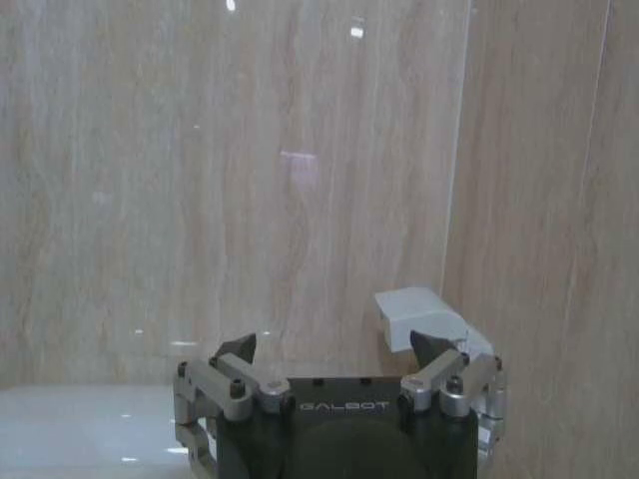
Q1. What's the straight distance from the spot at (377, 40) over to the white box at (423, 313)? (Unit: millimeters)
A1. Roughly 285mm.

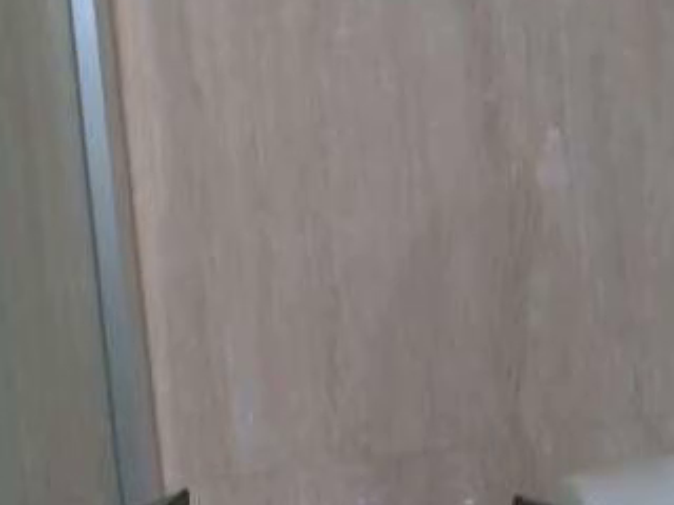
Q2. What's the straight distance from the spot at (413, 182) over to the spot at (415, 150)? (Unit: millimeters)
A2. Roughly 20mm.

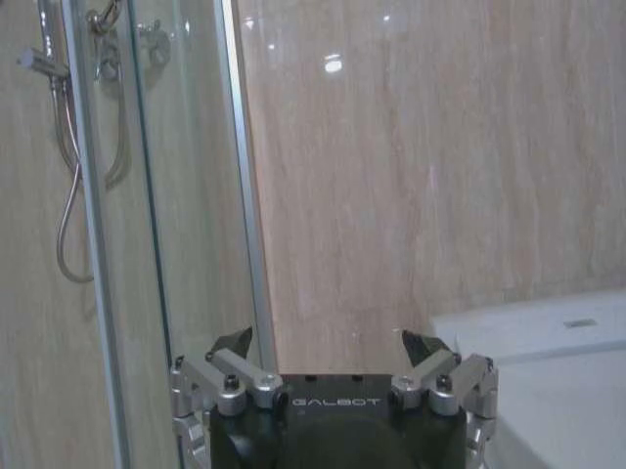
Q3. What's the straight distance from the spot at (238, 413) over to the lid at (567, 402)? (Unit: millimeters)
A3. Roughly 383mm.

